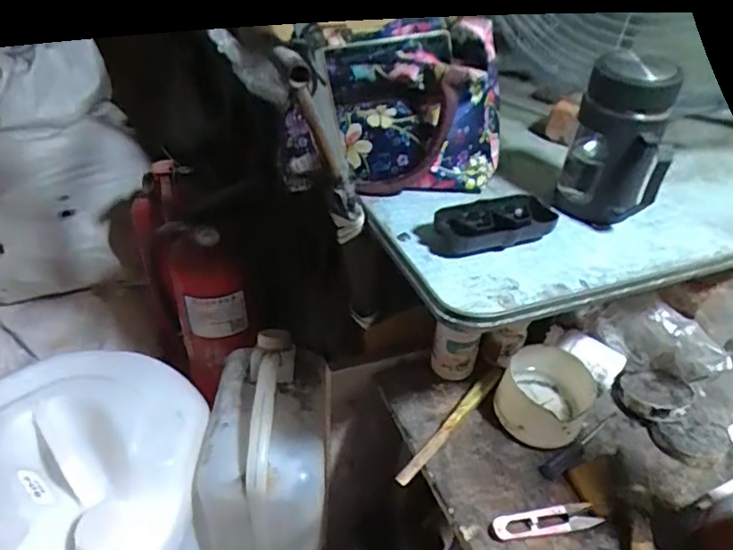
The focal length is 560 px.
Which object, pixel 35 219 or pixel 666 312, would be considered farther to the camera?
pixel 35 219

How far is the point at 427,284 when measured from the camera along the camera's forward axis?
1.529 ft

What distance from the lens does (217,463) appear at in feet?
2.104

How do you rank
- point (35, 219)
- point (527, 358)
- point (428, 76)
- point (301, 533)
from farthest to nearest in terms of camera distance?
1. point (35, 219)
2. point (301, 533)
3. point (527, 358)
4. point (428, 76)

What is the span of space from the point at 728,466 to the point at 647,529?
0.141 m

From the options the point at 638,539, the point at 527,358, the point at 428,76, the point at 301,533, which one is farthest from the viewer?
the point at 301,533

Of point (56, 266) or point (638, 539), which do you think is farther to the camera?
point (56, 266)

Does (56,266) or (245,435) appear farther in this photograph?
(56,266)

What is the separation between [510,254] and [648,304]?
215 mm

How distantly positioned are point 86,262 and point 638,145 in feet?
2.768

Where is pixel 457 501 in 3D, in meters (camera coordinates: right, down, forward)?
(0.084, 0.210, 0.517)

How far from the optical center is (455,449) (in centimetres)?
56.2

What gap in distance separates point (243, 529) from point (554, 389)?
41.1 centimetres

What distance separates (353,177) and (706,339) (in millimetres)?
408

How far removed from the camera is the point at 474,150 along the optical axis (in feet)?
1.903

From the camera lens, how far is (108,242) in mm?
938

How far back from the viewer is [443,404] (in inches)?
23.75

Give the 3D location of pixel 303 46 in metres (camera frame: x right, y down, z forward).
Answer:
(-0.056, -0.202, 0.496)

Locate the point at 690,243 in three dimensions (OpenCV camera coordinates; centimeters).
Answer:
(31.1, -3.0, 54.1)

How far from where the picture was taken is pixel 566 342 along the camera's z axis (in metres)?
0.626

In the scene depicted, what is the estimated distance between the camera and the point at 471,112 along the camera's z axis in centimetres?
55.7

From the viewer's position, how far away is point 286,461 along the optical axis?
2.109ft

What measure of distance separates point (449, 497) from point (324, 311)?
0.368 meters
